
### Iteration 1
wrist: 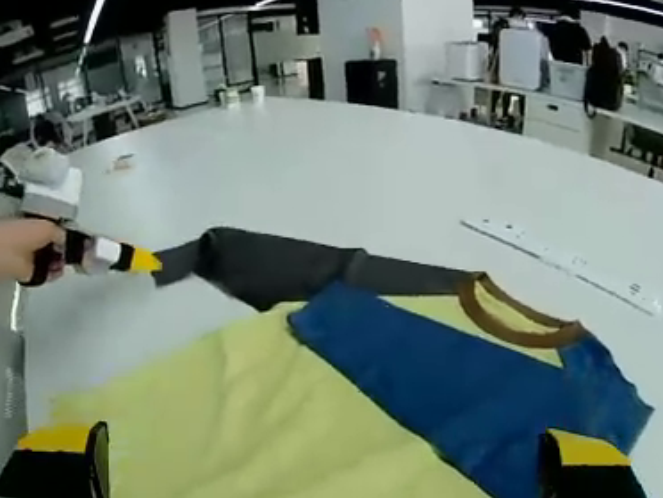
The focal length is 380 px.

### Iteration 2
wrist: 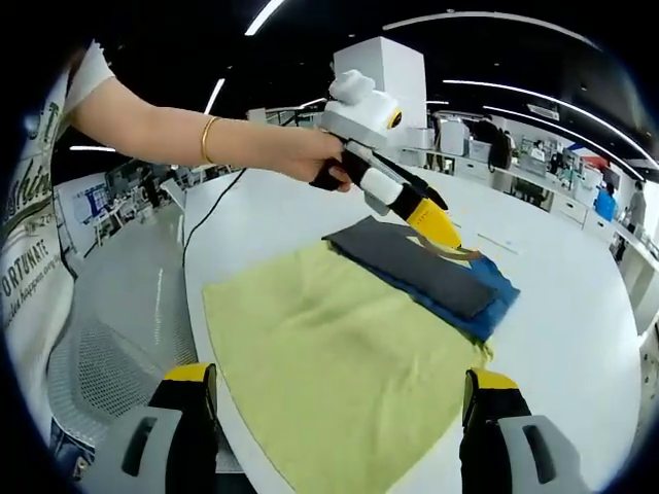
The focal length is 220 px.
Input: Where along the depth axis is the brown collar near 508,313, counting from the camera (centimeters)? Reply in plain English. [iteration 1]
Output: Approximately 33.7 centimetres.
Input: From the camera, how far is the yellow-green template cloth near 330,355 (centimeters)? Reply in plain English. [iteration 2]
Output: It's about 22.1 centimetres away.
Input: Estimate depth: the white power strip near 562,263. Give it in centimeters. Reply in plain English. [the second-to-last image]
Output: The camera is 40.7 centimetres from the white power strip near 562,263.
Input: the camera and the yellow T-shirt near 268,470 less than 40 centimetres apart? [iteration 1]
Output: Yes
